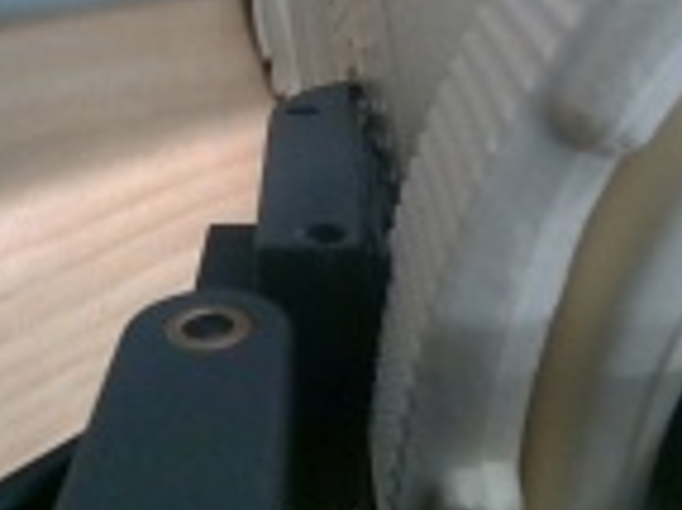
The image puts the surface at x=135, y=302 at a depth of 33.7 centimetres.
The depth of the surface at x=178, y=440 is 6.7 centimetres.
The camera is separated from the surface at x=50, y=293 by 31.4 centimetres.
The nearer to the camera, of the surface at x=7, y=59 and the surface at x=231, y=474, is the surface at x=231, y=474.
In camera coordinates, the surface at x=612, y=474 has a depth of 7.5 centimetres.
